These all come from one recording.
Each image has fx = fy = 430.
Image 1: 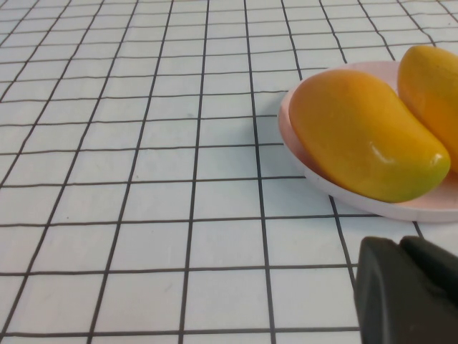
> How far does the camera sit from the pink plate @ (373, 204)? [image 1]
27.0 centimeters
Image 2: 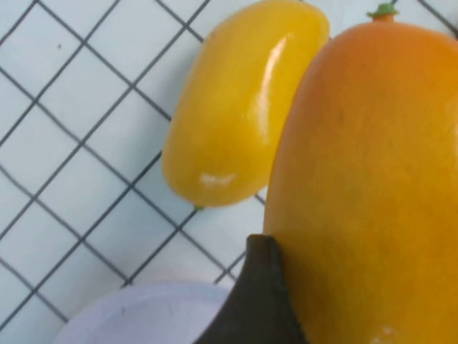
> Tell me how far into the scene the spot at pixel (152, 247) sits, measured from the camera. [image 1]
27.8 centimeters
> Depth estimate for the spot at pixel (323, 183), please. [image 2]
10.4 centimeters
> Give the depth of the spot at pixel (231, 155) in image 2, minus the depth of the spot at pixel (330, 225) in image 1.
-7.9 centimeters
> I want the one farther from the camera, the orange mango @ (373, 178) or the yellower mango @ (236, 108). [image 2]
The yellower mango
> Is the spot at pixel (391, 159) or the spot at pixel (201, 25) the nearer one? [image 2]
The spot at pixel (391, 159)
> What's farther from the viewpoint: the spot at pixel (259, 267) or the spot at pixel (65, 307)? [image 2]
The spot at pixel (65, 307)
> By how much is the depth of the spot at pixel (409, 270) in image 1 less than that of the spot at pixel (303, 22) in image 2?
11.4 centimeters
